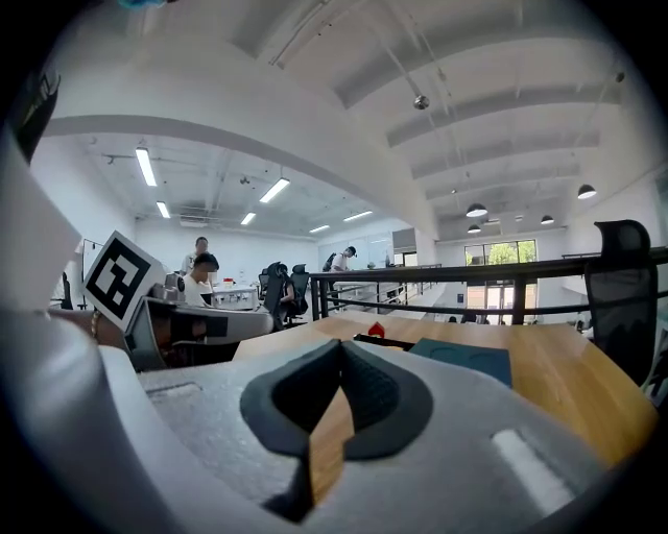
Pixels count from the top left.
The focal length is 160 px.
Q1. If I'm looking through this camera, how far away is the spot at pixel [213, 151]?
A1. 237.3 centimeters

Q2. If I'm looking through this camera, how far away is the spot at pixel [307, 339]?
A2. 63.8 centimeters

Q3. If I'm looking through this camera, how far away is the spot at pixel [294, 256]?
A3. 634.4 centimeters

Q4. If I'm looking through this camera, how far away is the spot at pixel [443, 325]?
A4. 61.6 centimeters

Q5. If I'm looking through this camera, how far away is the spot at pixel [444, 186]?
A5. 387.7 centimeters

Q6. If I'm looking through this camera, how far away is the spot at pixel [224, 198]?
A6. 429.2 centimeters

